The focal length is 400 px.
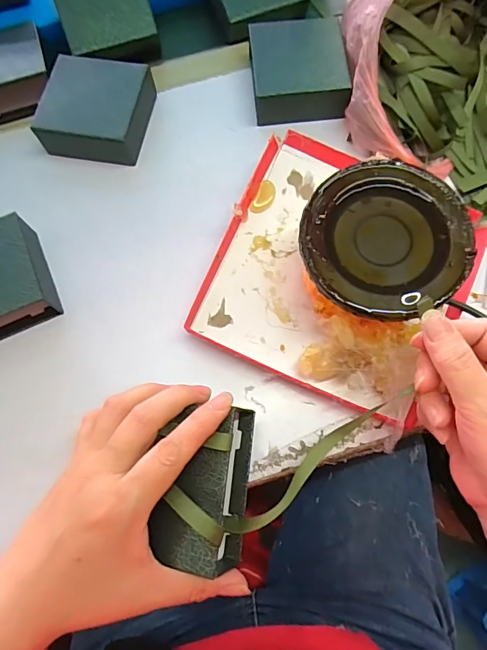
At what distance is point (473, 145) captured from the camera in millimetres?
386

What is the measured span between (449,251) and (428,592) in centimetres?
34.6

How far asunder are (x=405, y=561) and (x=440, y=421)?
24.7cm

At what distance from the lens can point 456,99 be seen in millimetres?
383

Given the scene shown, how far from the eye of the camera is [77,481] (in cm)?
22.8

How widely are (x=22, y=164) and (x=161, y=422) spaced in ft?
1.087

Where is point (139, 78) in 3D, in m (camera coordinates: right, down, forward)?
(-0.099, -0.235, 0.385)

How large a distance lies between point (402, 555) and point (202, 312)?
1.051ft

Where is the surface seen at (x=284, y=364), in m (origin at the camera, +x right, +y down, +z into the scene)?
(0.034, 0.033, 0.329)

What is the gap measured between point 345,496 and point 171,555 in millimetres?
269

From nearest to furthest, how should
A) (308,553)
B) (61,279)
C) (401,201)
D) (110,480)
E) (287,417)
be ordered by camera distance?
(110,480), (401,201), (287,417), (61,279), (308,553)

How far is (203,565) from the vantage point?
221 millimetres

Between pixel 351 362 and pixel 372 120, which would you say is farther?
pixel 372 120

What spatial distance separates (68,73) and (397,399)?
42.2 cm

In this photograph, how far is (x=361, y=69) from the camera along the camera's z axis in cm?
36.3

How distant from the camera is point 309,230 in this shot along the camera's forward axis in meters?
0.281

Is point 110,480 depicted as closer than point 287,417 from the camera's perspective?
Yes

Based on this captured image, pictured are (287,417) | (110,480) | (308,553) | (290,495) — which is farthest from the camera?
(308,553)

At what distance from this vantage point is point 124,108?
376mm

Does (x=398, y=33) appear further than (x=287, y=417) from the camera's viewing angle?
Yes

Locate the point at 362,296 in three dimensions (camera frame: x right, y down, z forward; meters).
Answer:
(0.079, -0.019, 0.267)

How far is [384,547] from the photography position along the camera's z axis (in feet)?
1.347

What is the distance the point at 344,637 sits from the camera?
338 millimetres
